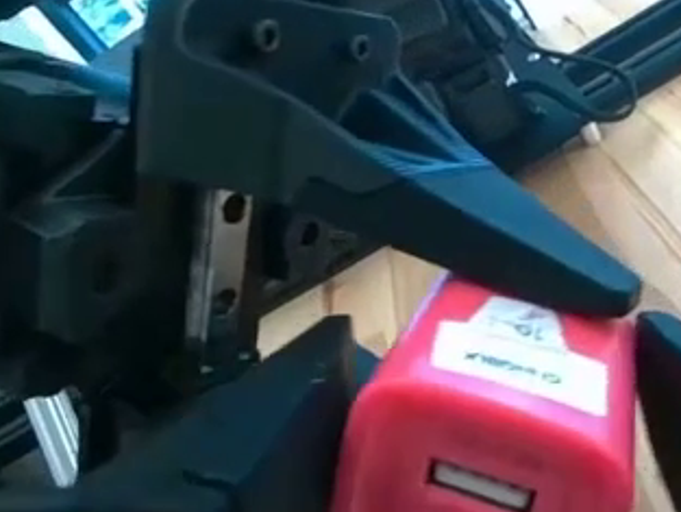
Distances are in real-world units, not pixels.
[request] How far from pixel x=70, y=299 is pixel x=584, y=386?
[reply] That's roughly 9.2 cm.
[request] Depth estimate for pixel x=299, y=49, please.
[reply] It's roughly 12.5 cm from the lens.
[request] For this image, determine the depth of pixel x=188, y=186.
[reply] About 14.0 cm.
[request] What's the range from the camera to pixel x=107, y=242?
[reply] About 13.4 cm from the camera.
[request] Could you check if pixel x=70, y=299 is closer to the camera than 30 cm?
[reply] Yes
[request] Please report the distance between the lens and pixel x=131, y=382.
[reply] Close to 14.9 cm.
